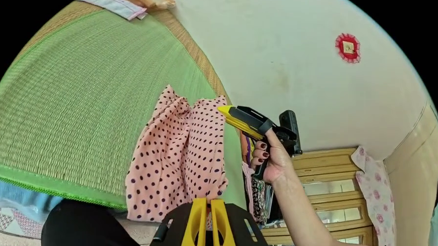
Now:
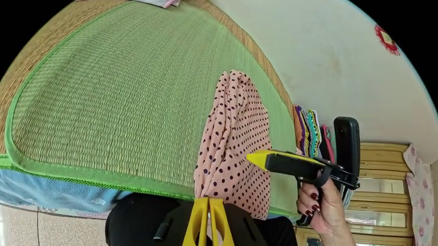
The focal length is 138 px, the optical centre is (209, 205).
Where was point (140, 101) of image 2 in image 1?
[78, 108]
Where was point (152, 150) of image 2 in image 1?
[80, 155]
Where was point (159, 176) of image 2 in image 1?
[85, 181]
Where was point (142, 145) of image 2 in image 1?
[72, 150]
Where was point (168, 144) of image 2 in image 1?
[97, 150]
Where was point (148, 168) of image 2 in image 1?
[75, 172]
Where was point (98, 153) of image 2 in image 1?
[32, 156]
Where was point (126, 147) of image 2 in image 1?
[57, 151]
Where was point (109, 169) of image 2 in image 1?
[39, 172]
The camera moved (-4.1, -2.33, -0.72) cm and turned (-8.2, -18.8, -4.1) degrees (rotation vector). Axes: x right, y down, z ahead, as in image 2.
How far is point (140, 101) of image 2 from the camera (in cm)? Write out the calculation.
In image 1: (78, 108)
Lens distortion: too large to triangulate
Depth ≈ 15.7 cm
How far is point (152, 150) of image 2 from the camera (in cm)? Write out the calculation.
In image 1: (80, 155)
Lens distortion: too large to triangulate
Depth ≈ 17.8 cm
